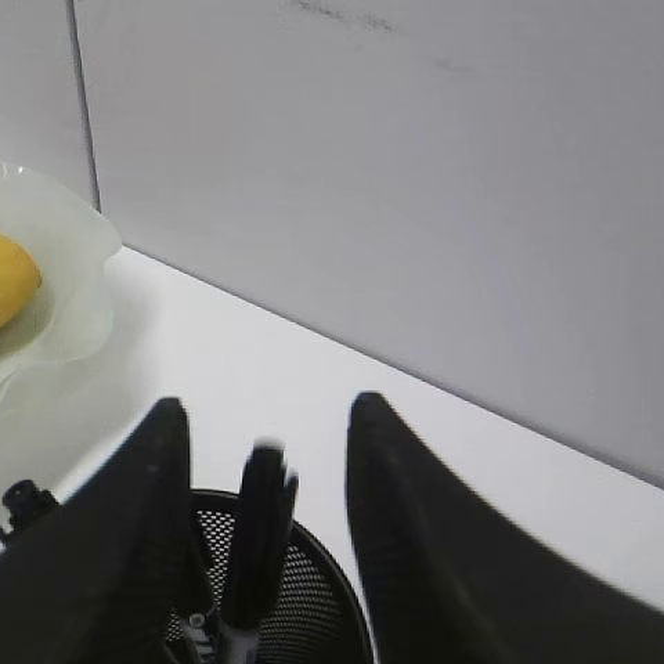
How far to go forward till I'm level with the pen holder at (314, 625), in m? 0.021 m in the pointing direction.
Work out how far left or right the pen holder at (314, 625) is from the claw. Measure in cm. 1.0 cm to the right or so.
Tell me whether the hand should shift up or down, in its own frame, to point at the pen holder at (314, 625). You'd move down.
